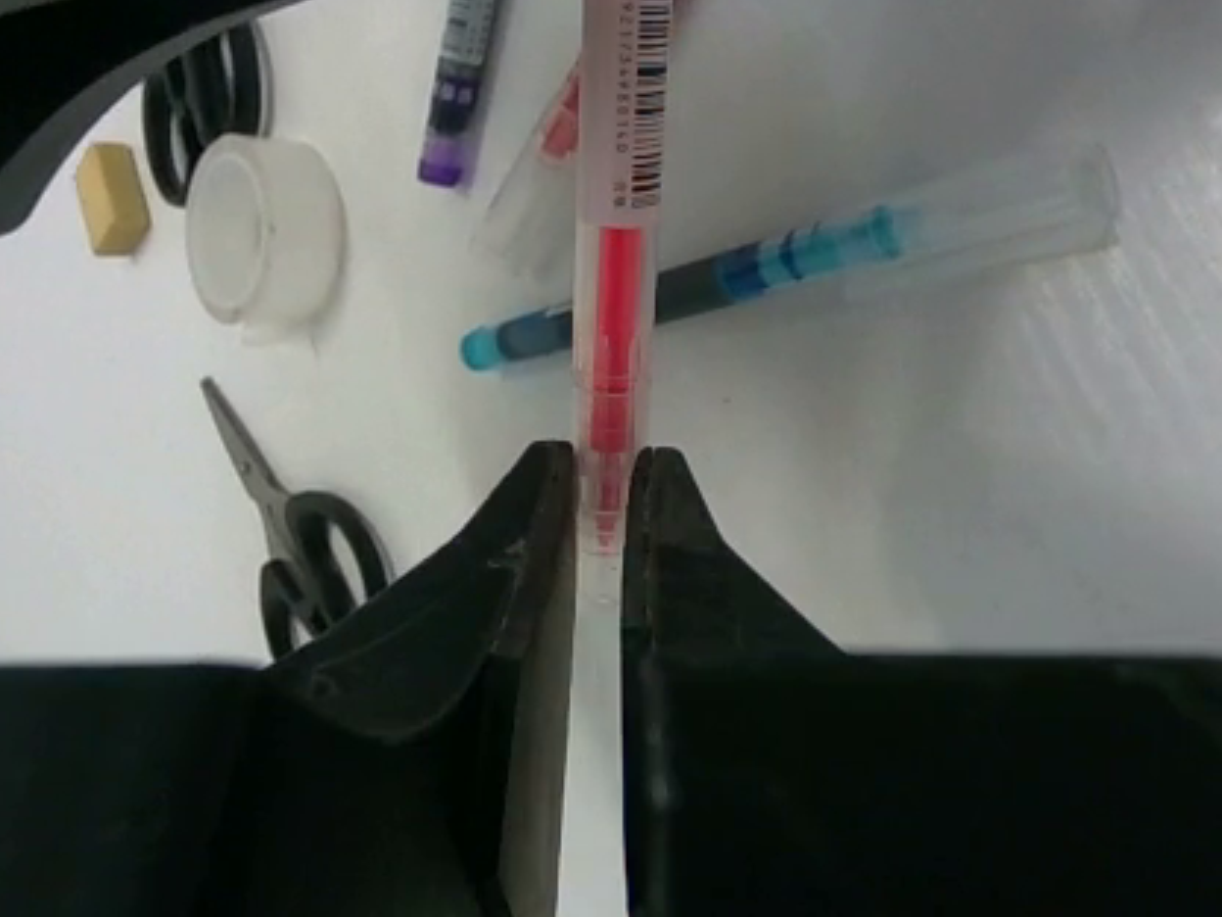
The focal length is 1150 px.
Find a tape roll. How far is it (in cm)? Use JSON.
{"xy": [265, 227], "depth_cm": 28.6}
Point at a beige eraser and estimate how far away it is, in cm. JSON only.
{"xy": [116, 198], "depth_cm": 37.3}
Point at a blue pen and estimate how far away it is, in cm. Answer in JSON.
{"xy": [788, 263], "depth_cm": 19.0}
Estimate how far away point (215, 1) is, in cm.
15.3
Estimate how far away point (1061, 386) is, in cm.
16.5
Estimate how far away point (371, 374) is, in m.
0.288
